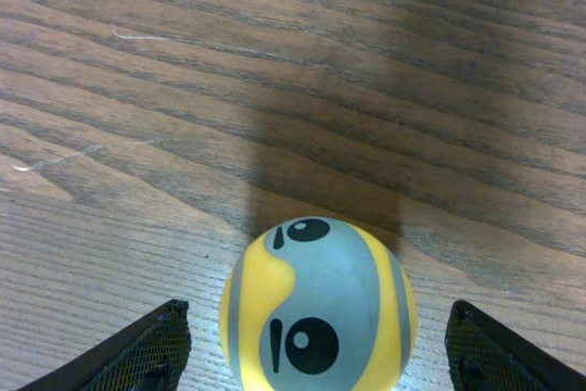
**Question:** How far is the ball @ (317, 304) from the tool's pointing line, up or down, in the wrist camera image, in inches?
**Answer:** 0.5 inches up

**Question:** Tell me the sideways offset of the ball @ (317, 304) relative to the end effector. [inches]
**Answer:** 0.1 inches right

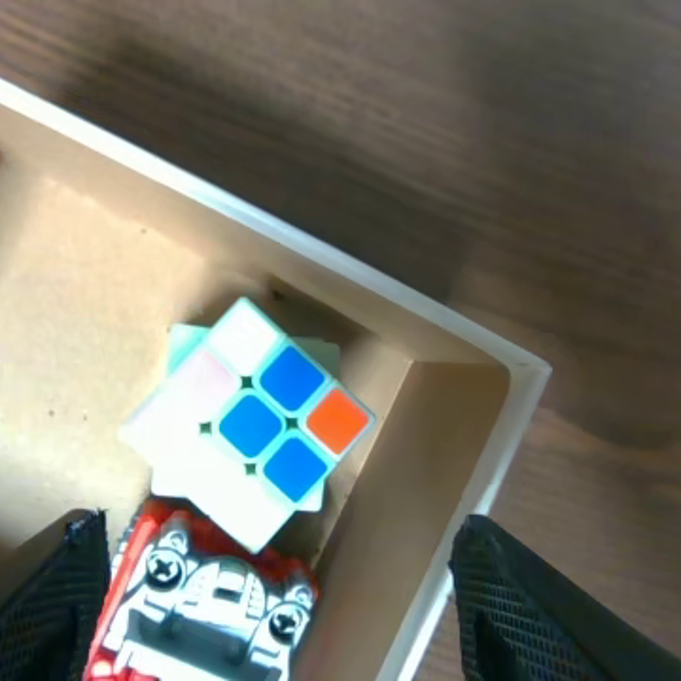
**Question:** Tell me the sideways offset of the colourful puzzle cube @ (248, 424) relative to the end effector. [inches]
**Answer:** 0.3 inches left

